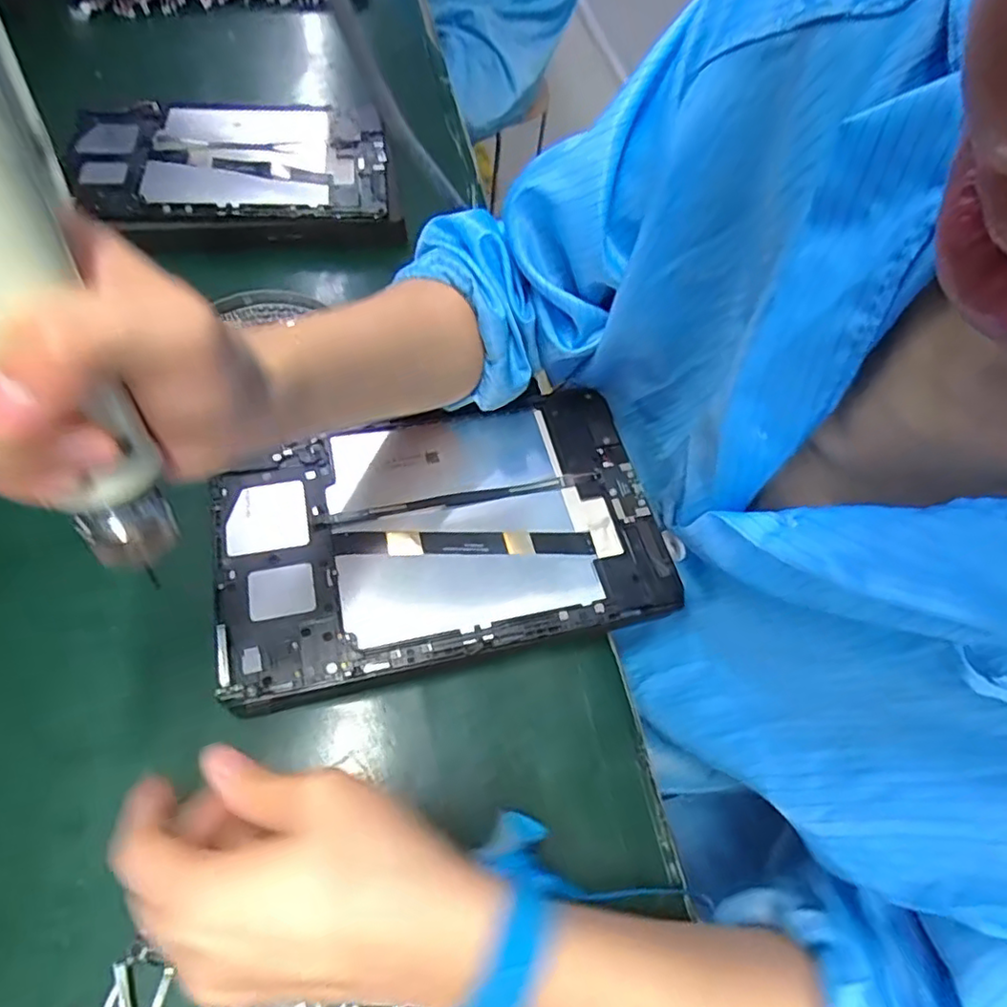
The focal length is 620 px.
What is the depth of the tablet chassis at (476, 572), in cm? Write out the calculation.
Edges: (213, 599), (645, 495)
True size ≈ 25.1 cm
Size in the image = √((645 - 213)² + (599 - 495)²) = 444 px
Depth = focal length · true size / size in the image = 620 · 25.1 / 444 = 35.0 cm
